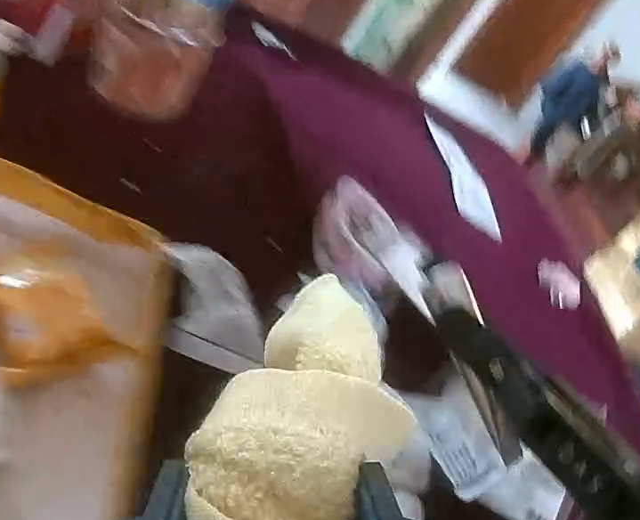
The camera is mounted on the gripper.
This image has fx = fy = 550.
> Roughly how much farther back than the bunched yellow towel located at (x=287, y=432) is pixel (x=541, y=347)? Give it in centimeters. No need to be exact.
~39 cm
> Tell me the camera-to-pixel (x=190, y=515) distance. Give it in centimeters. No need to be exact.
~10 cm
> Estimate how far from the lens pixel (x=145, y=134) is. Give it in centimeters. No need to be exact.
~40 cm
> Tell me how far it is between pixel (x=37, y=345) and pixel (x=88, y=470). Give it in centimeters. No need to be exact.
~6 cm
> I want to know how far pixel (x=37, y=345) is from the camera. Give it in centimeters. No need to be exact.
~20 cm
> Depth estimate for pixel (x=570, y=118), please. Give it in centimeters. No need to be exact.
~302 cm
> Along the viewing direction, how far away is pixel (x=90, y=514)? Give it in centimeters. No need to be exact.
~19 cm
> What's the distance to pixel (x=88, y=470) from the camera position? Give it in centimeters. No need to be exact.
~20 cm
